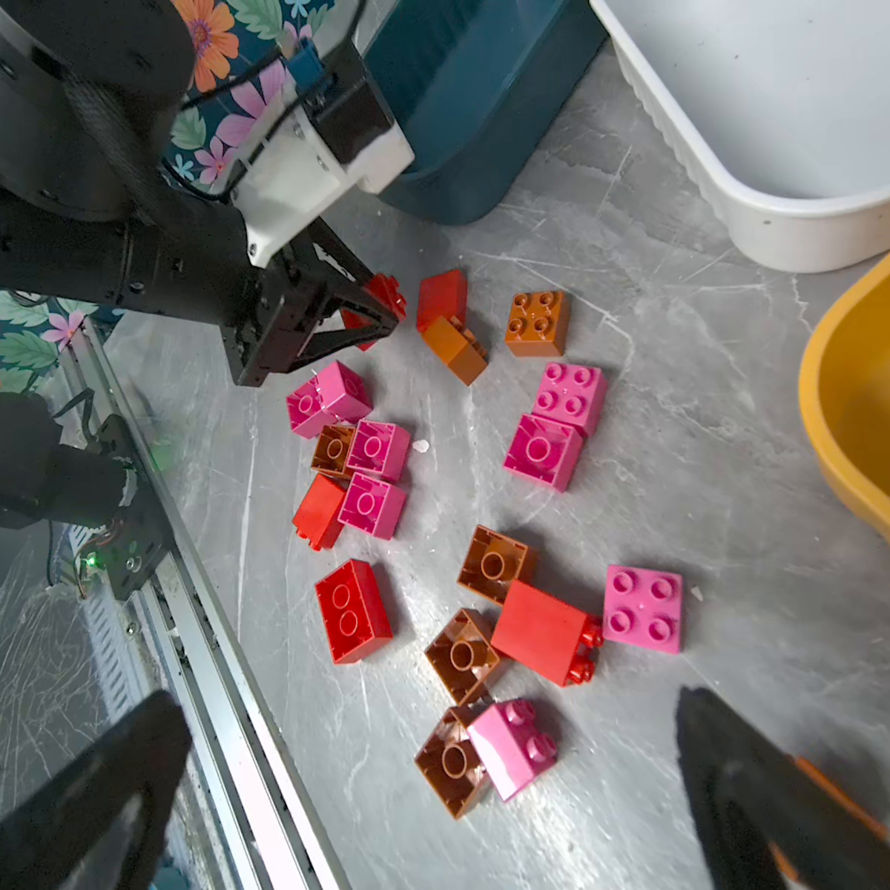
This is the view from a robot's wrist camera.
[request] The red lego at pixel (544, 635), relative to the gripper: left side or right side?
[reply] right
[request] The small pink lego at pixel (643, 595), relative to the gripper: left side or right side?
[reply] right
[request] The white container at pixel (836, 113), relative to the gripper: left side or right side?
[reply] right
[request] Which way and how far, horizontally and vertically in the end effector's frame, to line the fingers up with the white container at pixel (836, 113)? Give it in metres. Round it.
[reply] 0.22 m right, 0.11 m up
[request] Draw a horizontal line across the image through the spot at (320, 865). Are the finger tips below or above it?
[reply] above
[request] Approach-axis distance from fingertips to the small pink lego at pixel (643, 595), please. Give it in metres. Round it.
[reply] 0.11 m
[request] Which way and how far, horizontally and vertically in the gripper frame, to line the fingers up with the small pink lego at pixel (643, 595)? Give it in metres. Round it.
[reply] 0.10 m right, 0.07 m down
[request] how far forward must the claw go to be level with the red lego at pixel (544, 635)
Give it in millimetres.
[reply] 106 mm
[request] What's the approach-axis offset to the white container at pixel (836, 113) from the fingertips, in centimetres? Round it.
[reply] 25 cm
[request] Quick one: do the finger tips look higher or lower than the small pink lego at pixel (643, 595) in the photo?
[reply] lower
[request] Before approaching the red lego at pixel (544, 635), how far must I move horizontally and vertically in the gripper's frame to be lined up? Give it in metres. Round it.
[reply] 0.06 m right, 0.09 m down
